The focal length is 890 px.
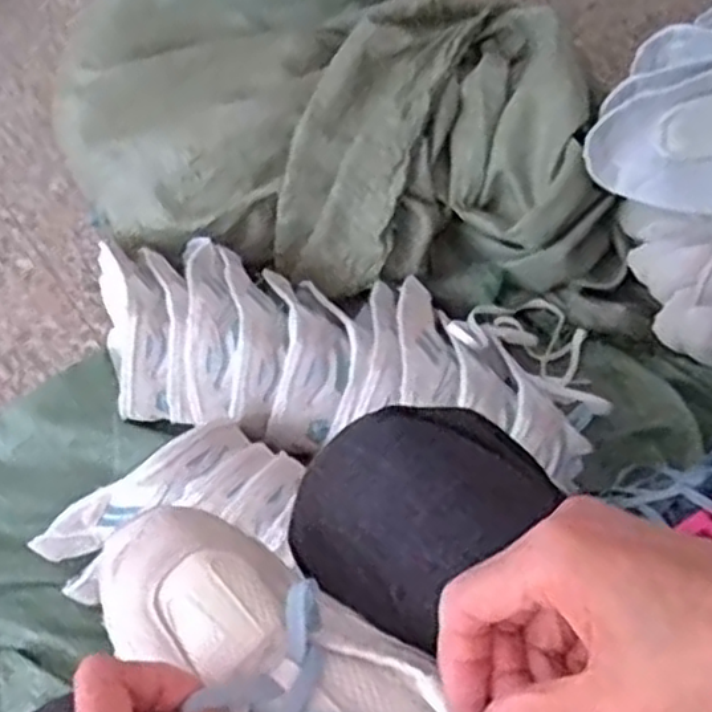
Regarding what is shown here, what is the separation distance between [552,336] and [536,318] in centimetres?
2.5

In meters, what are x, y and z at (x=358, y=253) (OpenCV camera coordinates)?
(0.003, -0.110, 0.951)

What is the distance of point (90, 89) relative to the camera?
94.2 cm

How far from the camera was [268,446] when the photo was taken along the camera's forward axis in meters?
0.86

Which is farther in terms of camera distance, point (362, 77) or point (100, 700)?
point (362, 77)

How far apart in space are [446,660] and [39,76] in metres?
1.12

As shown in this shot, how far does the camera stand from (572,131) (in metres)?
0.90

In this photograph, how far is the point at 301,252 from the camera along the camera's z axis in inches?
38.07

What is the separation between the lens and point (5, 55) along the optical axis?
4.027 feet

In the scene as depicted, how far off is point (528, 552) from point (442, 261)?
73.2cm

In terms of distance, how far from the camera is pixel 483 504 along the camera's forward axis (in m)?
0.41

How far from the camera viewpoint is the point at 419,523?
0.40 meters

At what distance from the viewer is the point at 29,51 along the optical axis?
4.038 ft

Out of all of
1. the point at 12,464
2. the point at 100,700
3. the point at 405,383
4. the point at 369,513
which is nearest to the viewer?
the point at 100,700

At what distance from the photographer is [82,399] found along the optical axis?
2.957ft

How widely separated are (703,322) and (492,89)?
1.047 ft

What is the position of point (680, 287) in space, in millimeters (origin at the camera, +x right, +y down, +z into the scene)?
(331, -71, 929)

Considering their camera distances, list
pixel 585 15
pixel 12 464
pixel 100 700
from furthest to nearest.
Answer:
pixel 585 15, pixel 12 464, pixel 100 700

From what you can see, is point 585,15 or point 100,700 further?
point 585,15

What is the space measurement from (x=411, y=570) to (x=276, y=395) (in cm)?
45.5

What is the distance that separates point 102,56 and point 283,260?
0.30 metres

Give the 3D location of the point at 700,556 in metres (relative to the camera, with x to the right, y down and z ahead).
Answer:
(0.110, 0.064, 0.297)

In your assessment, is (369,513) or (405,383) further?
(405,383)
